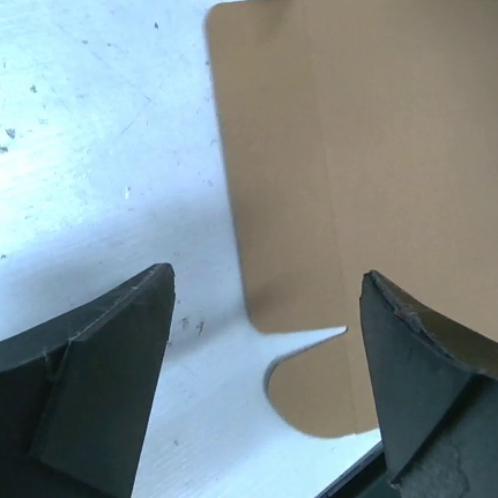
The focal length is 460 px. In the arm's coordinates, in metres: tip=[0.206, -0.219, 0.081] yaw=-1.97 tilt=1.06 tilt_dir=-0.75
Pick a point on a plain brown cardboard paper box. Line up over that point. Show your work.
Plain brown cardboard paper box: at (436, 117)
Going straight down, the gripper lands at: (195, 272)
Gap right in the picture ≈ 0.137 m
Gap up in the picture ≈ 0.089 m
Picture right, in the arm's axes = (cos(yaw), sin(yaw)) = (cos(-1.97), sin(-1.97)) = (-0.389, -0.921)
Picture up, in the arm's axes = (-sin(yaw), cos(yaw)) = (0.921, -0.389)
Move = gap right · picture right + gap up · picture up = 0.137 · (-0.389, -0.921) + 0.089 · (0.921, -0.389) = (0.029, -0.161) m
New position = tip + move = (0.206, -0.219) + (0.029, -0.161) = (0.235, -0.380) m
Distance to move = √(0.029² + (-0.161)²) = 0.164 m
Lined up already (within 0.02 m)? 0.164 ≥ 0.02, so no
